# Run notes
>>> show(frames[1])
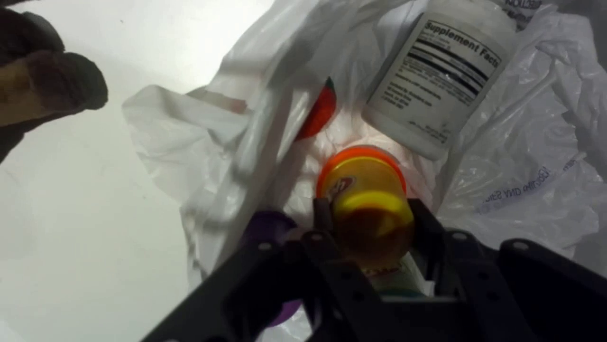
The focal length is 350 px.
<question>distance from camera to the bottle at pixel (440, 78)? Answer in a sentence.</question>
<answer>The camera is 14.9cm from the bottle at pixel (440, 78).</answer>
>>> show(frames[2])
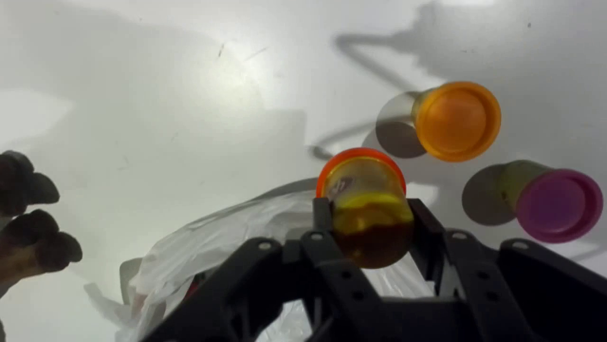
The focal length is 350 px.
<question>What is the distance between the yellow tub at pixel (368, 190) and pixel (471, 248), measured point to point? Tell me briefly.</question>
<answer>About 5.0cm, straight-line.</answer>
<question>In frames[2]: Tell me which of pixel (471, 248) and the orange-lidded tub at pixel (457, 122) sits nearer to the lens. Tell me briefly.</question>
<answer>Closer: pixel (471, 248)</answer>
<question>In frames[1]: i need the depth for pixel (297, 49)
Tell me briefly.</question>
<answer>About 12.3cm from the camera.</answer>
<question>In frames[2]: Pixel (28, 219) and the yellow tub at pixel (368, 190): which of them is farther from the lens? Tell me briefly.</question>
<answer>pixel (28, 219)</answer>
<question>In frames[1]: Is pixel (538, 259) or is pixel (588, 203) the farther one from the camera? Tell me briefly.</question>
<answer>Pixel (588, 203), I'd say.</answer>
